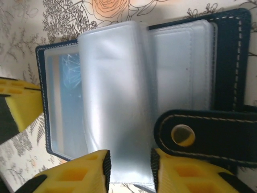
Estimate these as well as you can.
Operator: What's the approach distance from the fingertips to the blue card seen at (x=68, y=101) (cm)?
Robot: 4.6 centimetres
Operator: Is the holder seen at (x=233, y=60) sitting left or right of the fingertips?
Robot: Right
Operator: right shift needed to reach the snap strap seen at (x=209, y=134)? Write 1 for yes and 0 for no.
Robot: 1
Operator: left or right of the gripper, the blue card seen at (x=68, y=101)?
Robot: Left
